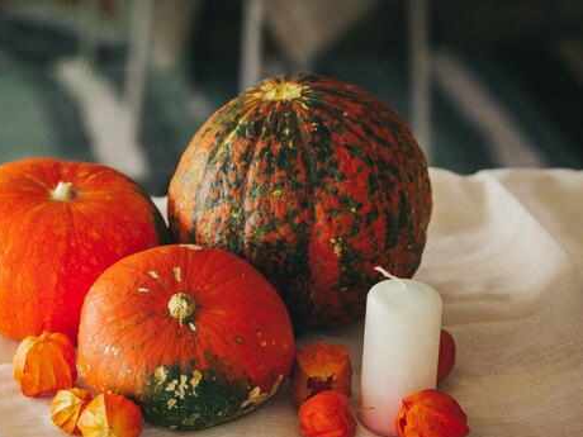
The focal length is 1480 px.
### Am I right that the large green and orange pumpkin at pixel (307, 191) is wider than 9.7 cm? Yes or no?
Yes

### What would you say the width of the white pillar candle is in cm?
5.5 cm

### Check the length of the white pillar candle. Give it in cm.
11.2 cm

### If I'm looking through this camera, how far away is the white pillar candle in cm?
105.7 cm

